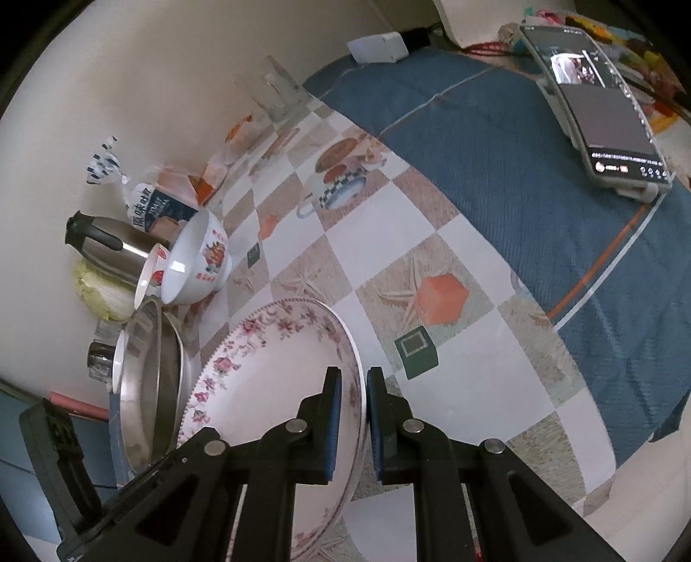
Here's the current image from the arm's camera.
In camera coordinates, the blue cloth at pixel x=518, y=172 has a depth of 5.2 inches.
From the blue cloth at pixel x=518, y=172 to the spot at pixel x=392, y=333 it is 5.3 inches.
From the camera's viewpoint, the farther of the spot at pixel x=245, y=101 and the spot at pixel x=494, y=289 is the spot at pixel x=245, y=101.
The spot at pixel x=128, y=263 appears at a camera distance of 16.9 inches.
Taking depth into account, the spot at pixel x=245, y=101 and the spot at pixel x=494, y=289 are 22.9 inches apart.
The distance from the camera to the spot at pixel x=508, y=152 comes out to 5.5 inches.
